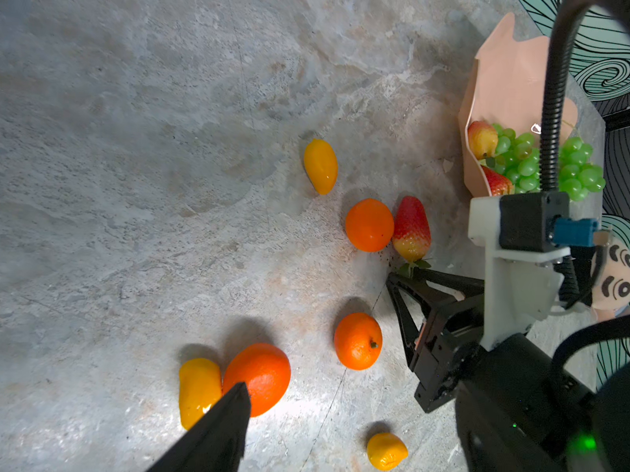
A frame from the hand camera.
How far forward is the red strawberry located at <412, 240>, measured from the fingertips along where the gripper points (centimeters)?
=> 15.2 centimeters
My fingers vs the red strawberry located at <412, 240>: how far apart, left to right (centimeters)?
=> right by 5.4 centimeters
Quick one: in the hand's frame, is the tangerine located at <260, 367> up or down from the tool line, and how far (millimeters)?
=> down by 54 millimeters
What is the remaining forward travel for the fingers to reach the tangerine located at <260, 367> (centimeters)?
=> 5.3 centimeters
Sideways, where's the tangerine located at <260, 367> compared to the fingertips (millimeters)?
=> left by 58 millimeters
